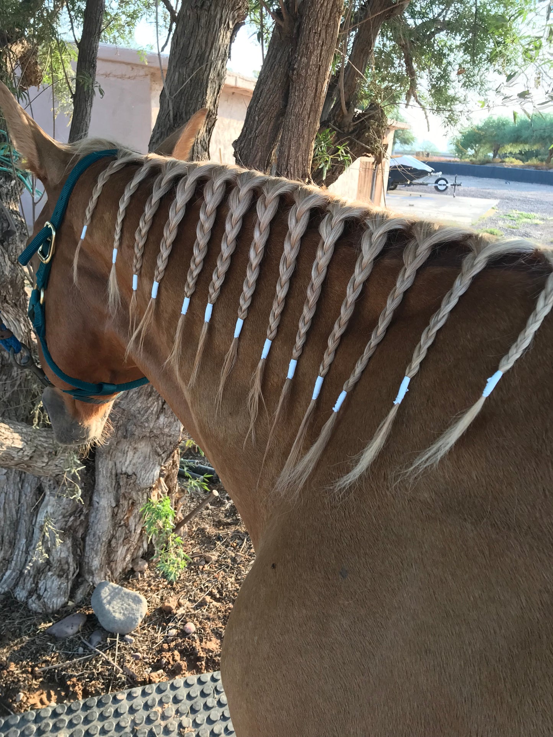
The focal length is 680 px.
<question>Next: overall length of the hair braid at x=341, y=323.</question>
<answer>around 1.7 feet</answer>
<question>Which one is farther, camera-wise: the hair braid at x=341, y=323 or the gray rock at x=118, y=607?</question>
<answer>That's the gray rock.</answer>
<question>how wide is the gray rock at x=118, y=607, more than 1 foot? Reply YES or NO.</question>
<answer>NO</answer>
